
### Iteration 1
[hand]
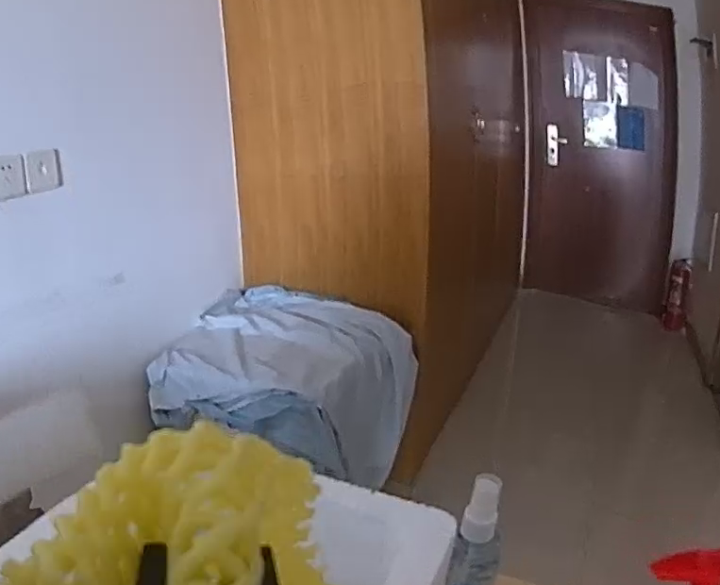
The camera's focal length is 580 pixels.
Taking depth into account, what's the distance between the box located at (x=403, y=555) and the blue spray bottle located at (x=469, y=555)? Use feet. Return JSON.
{"answer_ft": 0.5}
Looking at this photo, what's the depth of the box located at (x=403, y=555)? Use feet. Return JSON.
{"answer_ft": 0.7}
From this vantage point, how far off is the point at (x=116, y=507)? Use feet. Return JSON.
{"answer_ft": 0.3}

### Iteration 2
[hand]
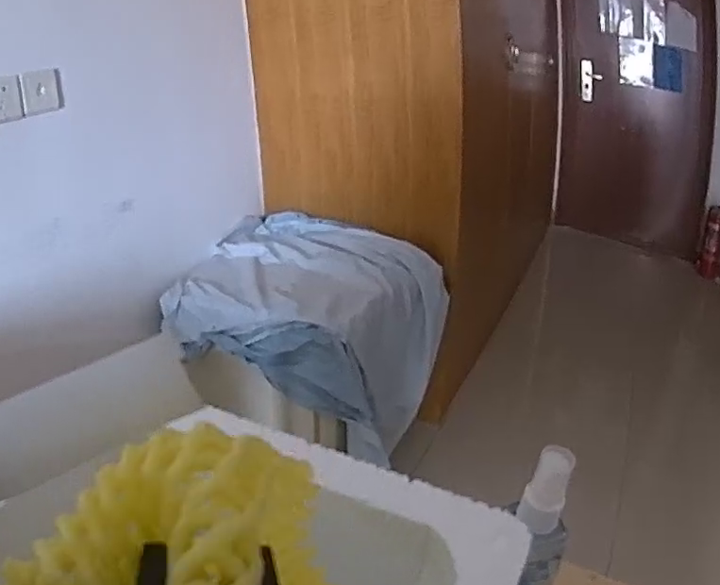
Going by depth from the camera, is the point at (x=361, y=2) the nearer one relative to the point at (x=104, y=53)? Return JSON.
{"answer": false}
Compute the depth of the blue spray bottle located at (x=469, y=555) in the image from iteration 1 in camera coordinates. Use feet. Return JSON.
{"answer_ft": 1.1}
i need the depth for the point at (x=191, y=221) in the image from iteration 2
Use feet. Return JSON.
{"answer_ft": 4.6}
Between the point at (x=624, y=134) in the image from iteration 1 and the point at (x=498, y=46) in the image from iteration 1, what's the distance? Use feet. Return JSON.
{"answer_ft": 4.6}
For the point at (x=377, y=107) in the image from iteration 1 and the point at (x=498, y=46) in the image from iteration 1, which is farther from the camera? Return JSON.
{"answer": "point at (x=498, y=46) in the image from iteration 1"}
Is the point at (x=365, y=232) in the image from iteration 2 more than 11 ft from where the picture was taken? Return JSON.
{"answer": false}
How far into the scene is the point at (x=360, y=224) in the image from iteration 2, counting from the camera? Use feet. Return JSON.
{"answer_ft": 5.2}
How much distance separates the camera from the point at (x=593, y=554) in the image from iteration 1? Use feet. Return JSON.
{"answer_ft": 4.8}
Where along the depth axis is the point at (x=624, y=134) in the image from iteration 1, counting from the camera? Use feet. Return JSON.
{"answer_ft": 11.2}
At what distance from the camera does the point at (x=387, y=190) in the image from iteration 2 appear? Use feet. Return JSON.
{"answer_ft": 5.0}
